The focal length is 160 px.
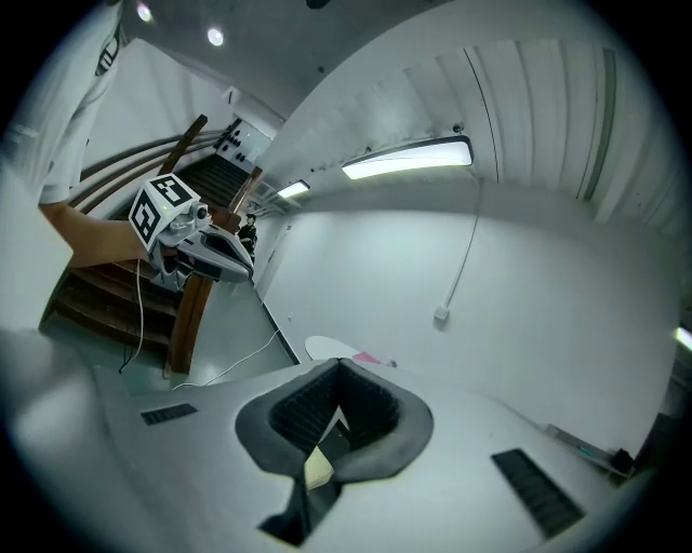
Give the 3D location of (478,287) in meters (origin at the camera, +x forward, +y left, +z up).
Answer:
(0.907, -0.886, -0.072)

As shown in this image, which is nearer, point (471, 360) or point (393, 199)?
point (471, 360)

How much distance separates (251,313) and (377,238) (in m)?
2.368

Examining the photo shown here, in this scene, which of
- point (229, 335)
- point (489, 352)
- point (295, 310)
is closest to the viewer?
point (489, 352)

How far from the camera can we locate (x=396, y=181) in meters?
1.758

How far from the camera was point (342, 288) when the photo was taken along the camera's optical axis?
1746 millimetres

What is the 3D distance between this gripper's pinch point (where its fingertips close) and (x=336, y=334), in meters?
1.551

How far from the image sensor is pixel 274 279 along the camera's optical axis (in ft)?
10.189

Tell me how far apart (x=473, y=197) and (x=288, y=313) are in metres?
2.577

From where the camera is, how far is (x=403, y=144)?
3.952 ft

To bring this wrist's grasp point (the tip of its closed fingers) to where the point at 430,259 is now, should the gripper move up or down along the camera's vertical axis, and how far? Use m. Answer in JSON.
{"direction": "up", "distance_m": 0.190}

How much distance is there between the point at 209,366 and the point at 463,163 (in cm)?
246.0

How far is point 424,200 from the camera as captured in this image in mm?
1428

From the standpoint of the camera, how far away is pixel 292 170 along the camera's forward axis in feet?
7.944

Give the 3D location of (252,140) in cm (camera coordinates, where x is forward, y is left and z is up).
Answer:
(370.1, 281.6, 415.1)

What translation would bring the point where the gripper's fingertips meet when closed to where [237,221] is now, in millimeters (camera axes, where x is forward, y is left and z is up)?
(763, 655, 393)

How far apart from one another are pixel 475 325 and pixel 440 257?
1.833ft

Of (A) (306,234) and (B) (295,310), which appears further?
(A) (306,234)

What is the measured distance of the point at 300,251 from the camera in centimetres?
275.3

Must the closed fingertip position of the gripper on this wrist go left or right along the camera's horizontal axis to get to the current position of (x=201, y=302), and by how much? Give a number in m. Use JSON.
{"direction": "left", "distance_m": 0.924}

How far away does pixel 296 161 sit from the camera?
213.5cm

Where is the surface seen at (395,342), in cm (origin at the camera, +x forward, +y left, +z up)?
(116.2, -38.1, -50.2)

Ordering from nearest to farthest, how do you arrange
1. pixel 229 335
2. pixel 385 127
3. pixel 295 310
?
pixel 385 127, pixel 229 335, pixel 295 310

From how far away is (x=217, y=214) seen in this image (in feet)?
2.558

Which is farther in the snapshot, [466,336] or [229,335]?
[229,335]

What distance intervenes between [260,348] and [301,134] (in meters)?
2.633

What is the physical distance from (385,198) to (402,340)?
61.96 inches
